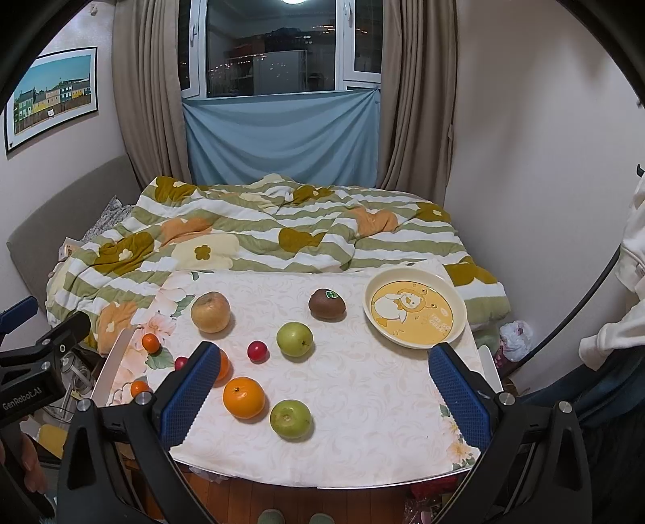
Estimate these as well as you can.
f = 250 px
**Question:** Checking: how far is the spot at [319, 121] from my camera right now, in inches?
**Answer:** The camera is 53.3 inches from the spot at [319, 121].

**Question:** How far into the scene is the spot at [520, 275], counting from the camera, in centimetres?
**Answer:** I'd say 72.9 centimetres.

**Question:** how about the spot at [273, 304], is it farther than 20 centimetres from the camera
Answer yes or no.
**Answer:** yes

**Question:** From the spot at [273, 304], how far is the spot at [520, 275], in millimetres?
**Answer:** My estimate is 895 millimetres.

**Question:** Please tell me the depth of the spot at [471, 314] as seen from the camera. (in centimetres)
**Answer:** It's roughly 60.0 centimetres from the lens.

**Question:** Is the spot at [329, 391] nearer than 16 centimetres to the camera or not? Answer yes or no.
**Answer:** no

